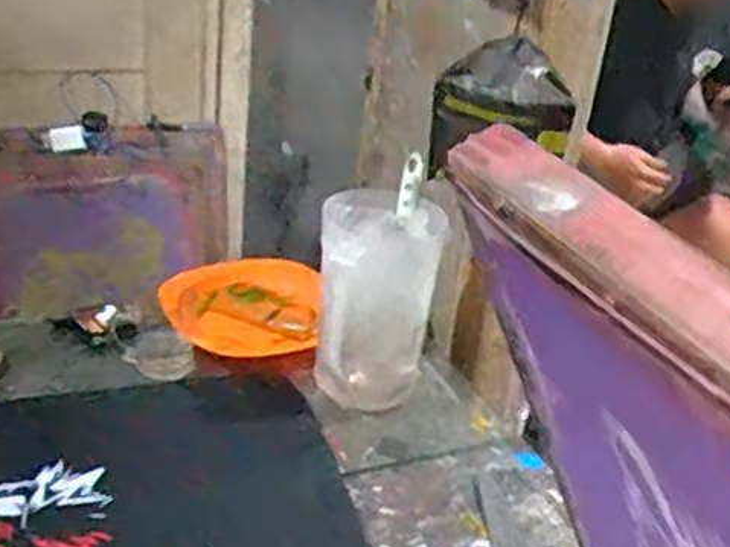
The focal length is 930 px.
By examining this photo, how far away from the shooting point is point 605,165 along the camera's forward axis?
68.76 inches

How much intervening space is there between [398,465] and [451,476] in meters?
0.06

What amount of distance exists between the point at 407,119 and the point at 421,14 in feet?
0.64

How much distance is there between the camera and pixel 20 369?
1.08 m

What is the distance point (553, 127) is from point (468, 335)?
337mm

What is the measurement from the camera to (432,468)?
100.0 centimetres

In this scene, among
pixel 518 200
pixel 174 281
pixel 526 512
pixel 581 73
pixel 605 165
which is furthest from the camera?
pixel 605 165

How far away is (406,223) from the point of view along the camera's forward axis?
3.414ft

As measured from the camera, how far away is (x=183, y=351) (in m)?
1.11

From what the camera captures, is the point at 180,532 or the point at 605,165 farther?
the point at 605,165

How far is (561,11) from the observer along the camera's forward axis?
0.98 metres

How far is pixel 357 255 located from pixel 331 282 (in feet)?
0.13

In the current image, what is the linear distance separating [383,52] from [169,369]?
581 mm

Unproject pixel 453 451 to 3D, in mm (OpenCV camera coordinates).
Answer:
(98, 198, 1026)

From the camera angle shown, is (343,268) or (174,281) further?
(174,281)

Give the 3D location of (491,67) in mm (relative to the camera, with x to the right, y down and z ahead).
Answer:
(129, -210, 945)

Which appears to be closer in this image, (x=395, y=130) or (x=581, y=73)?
(x=581, y=73)

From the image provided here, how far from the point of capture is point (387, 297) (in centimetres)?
102.6

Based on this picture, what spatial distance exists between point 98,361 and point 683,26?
6.026 feet

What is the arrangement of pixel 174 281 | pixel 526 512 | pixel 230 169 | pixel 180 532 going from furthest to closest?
pixel 230 169 > pixel 174 281 > pixel 526 512 > pixel 180 532

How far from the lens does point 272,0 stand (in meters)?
2.67

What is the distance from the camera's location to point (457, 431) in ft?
3.43

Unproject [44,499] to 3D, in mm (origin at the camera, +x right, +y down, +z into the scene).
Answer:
(-281, 198, 819)
